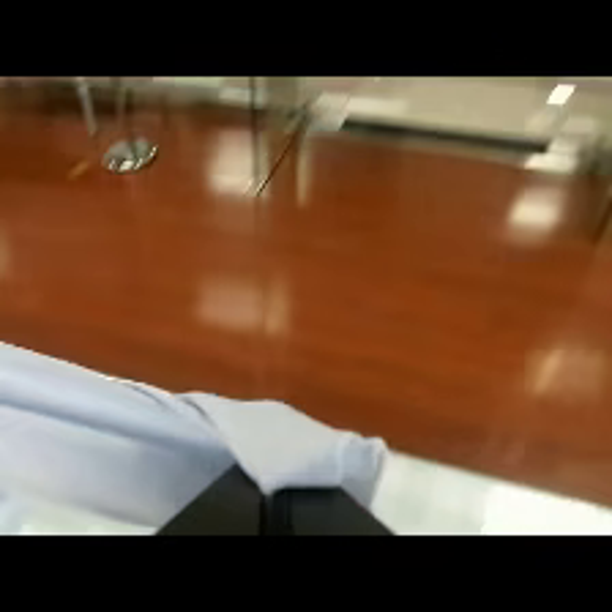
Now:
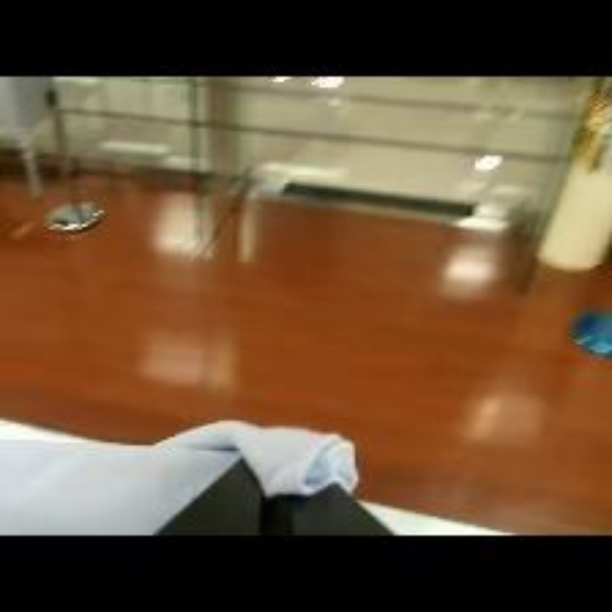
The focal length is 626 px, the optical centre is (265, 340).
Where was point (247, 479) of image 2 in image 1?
on the gripper
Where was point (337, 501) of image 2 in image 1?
on the gripper
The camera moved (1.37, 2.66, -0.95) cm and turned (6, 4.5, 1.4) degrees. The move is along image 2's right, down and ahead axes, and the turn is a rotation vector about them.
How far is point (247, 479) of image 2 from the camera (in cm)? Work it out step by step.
In image 1: it moves with the camera, so can't triangulate
Depth by eye ≈ 16.8 cm
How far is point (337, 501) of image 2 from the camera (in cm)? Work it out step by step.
In image 1: it moves with the camera, so can't triangulate
Depth by eye ≈ 15.0 cm
